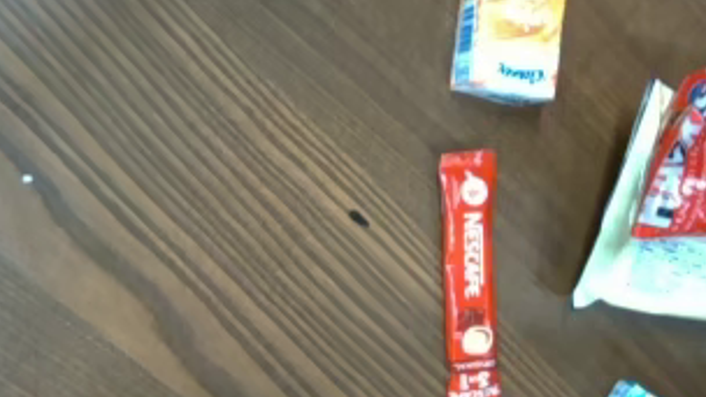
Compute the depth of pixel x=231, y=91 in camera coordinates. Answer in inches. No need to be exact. 15 inches
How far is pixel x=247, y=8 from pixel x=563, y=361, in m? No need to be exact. 0.27 meters
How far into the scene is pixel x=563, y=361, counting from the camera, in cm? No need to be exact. 45 centimeters
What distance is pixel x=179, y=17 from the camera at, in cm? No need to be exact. 37 centimeters
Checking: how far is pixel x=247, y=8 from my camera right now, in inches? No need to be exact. 15 inches
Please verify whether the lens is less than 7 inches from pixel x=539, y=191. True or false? False
